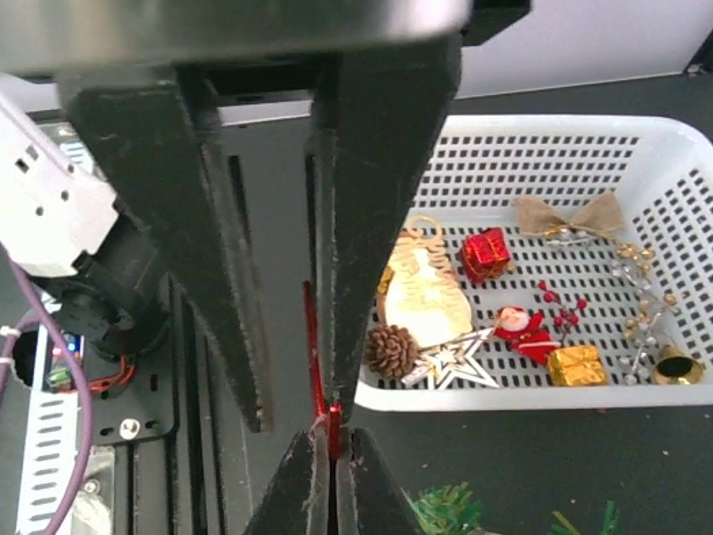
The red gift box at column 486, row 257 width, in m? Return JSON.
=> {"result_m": 0.041}
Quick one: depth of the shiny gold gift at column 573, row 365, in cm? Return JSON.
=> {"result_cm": 41.8}
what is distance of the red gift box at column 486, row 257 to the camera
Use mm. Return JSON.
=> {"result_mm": 471}
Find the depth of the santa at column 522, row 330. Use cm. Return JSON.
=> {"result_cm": 45.5}
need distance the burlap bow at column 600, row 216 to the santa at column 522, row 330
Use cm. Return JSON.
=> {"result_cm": 16.3}
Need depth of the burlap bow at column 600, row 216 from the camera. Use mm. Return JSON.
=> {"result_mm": 522}
